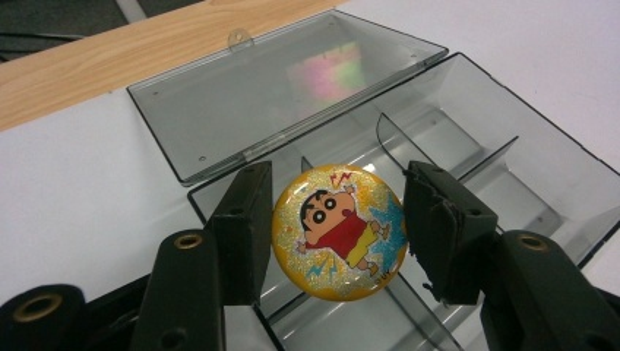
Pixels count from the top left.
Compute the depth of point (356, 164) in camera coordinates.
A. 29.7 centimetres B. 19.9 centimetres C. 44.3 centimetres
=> B
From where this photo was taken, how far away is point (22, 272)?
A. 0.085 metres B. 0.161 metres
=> B
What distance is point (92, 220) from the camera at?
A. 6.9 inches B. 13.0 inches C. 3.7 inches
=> A
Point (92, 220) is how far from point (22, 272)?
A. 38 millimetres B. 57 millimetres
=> A
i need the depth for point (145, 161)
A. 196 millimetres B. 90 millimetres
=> A
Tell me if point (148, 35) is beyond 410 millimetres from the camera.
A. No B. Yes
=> A
